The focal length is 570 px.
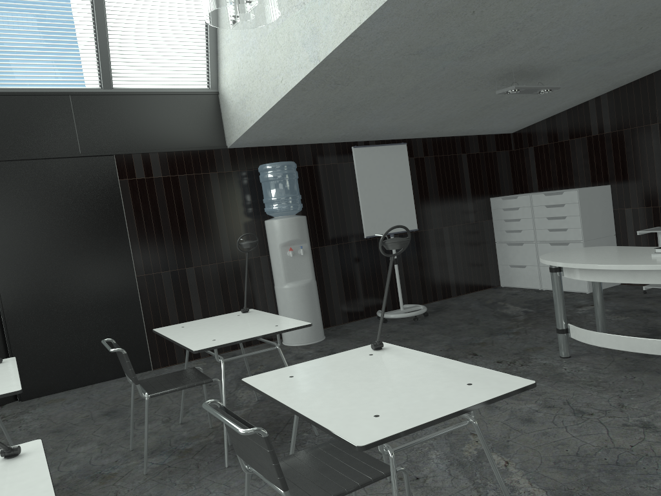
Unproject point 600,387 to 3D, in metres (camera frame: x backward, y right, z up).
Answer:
(-3.54, 1.67, -0.86)

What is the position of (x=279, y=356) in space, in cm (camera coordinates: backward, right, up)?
(-523, -47, -99)

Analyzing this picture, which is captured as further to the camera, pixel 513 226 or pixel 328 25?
pixel 513 226

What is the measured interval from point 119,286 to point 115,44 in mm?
2141

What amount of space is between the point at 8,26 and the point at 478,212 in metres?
5.41

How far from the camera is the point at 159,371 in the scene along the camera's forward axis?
5.24m

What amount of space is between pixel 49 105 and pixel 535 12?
3.90 meters

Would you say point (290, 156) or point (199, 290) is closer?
point (199, 290)

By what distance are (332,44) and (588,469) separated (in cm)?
289

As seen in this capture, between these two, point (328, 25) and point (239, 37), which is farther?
point (239, 37)

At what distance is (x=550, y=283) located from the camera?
22.3 ft

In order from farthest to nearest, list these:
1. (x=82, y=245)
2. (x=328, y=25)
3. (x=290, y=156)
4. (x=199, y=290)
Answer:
1. (x=290, y=156)
2. (x=199, y=290)
3. (x=82, y=245)
4. (x=328, y=25)

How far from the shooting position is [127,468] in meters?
3.19

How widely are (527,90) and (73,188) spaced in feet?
13.3

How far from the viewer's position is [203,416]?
3877mm

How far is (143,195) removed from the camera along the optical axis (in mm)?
5216

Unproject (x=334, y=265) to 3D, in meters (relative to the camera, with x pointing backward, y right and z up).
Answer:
(-6.24, 0.04, -0.19)

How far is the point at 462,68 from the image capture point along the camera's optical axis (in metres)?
4.67

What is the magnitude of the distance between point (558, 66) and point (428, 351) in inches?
110

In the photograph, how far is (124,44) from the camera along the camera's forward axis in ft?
16.7

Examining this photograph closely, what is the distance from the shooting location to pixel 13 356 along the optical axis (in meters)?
4.72

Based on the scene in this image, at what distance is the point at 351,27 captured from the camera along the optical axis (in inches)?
142

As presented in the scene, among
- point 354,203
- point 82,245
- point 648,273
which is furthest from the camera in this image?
point 354,203
